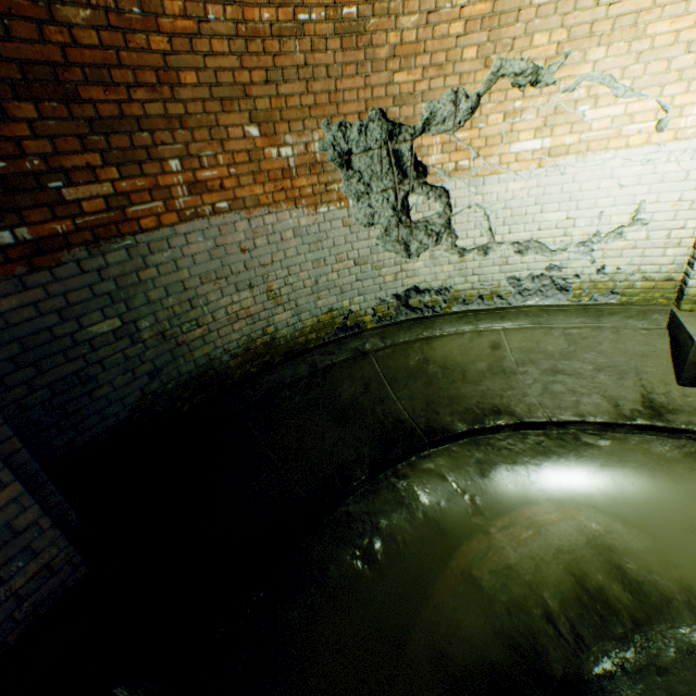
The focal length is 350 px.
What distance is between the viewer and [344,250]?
3.94 meters

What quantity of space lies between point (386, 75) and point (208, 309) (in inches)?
108

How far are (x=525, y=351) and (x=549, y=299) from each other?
0.74 metres

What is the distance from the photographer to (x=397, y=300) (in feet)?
14.4

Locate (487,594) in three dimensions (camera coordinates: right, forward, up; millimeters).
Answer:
(925, 2305, -1631)

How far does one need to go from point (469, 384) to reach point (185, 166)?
139 inches

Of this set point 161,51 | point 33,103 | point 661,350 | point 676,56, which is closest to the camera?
point 33,103

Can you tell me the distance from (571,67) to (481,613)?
4529 millimetres

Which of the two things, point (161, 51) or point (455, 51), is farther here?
point (455, 51)

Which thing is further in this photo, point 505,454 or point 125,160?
point 505,454

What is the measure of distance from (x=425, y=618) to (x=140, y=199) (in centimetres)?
359

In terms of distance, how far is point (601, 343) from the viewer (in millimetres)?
4039

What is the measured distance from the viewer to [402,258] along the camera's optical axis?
4.17m

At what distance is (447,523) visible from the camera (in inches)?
109

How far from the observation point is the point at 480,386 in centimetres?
397

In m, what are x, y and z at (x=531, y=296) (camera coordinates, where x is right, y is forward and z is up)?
(2.29, 4.36, 0.65)

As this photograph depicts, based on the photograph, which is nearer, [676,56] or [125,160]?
[125,160]

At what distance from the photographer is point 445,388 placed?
4.01 metres

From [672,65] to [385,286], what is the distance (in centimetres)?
316

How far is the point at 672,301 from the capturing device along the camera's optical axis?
3914mm

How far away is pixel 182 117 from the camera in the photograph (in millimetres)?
2695

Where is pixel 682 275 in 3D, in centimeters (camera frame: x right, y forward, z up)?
(362, 376, 78)

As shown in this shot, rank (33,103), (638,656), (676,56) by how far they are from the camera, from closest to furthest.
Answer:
(638,656)
(33,103)
(676,56)
